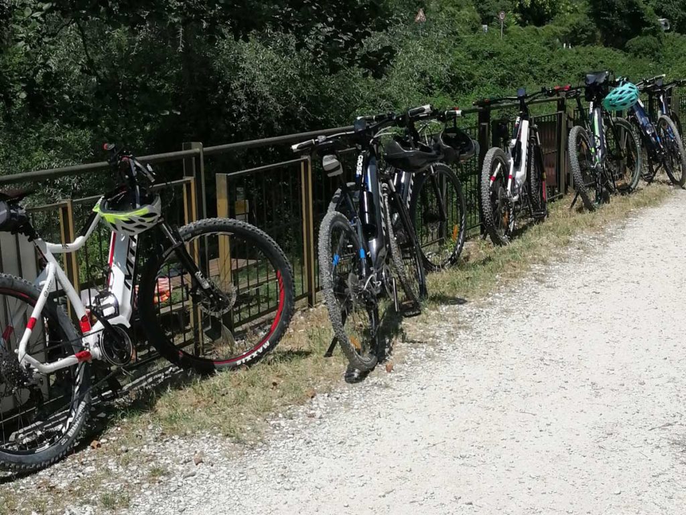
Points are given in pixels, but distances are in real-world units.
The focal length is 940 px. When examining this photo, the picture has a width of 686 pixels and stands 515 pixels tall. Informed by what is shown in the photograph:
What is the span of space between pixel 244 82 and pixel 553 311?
9.43 m

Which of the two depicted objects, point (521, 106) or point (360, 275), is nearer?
point (360, 275)

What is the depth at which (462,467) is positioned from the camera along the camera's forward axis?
411 centimetres

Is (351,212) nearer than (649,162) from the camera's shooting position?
Yes

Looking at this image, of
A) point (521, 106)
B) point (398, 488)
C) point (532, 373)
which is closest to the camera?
point (398, 488)

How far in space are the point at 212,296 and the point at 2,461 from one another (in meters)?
1.53

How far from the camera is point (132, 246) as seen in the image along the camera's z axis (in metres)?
4.85

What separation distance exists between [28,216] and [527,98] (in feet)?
19.0

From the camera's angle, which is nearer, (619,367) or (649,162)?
(619,367)

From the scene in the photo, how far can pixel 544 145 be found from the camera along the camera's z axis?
10141mm

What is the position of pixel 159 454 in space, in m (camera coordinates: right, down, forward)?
(-0.86, 0.92, 4.38)

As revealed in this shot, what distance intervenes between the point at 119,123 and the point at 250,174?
17.2 feet

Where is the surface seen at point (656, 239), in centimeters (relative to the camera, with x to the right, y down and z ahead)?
(290, -16, 867)

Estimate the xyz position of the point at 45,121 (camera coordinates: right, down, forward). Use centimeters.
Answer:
(-350, -160, 1105)

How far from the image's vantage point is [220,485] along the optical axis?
4062 mm

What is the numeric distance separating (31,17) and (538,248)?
5680mm

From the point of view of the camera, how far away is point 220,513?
3.81 m

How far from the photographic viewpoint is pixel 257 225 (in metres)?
6.30

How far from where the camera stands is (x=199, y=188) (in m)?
5.57

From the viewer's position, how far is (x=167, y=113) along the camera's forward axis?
35.3 feet

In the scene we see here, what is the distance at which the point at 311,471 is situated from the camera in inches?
163

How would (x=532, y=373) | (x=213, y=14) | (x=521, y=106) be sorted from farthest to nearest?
(x=213, y=14), (x=521, y=106), (x=532, y=373)

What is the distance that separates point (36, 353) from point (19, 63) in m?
8.19
